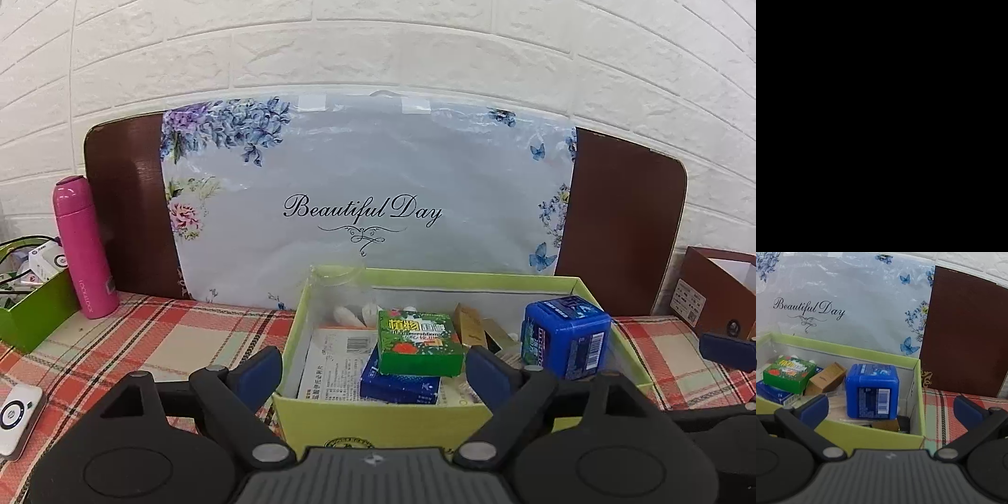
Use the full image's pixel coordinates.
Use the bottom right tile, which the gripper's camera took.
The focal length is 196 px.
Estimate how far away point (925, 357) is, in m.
0.386
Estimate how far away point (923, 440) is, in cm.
17.8
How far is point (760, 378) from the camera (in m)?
0.267
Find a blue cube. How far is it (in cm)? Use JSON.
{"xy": [872, 391], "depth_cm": 20.4}
